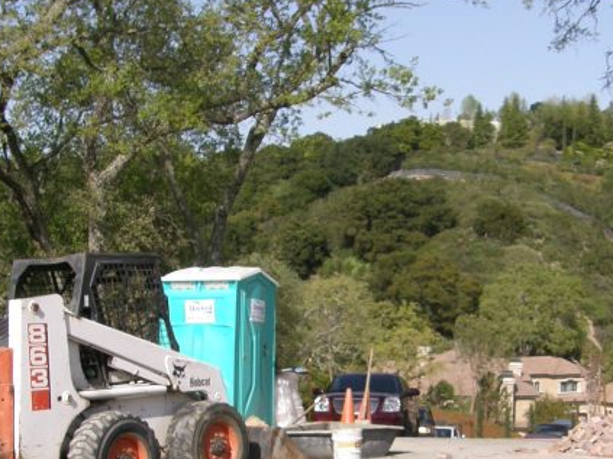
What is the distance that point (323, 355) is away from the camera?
45496mm

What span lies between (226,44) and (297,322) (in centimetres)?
1746

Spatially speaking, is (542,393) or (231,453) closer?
(231,453)

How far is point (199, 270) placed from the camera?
47.9ft

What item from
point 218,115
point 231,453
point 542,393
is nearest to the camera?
point 231,453

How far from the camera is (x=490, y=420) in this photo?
46.0 meters

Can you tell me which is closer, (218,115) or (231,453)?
(231,453)

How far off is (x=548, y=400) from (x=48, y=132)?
151 feet

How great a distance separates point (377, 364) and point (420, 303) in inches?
990

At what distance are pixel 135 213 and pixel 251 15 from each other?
5023mm

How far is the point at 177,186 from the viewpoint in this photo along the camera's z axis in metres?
24.6

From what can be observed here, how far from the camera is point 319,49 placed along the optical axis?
22.3 meters

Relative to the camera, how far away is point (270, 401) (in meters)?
15.1

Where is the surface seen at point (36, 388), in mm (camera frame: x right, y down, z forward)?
(-2409, 1432, 10033)

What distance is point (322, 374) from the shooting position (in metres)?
41.3

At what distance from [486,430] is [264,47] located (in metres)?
25.5

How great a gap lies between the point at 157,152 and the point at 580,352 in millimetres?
55258

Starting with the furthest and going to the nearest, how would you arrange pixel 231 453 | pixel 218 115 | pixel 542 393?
pixel 542 393, pixel 218 115, pixel 231 453

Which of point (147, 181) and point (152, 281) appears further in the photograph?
point (147, 181)

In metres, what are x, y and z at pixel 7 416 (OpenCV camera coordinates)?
(-2.63, 1.65, 9.87)

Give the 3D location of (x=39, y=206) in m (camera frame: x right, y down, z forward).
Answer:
(-5.52, -0.44, 23.69)

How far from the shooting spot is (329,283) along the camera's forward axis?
55.2 m

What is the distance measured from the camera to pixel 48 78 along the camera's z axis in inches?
840
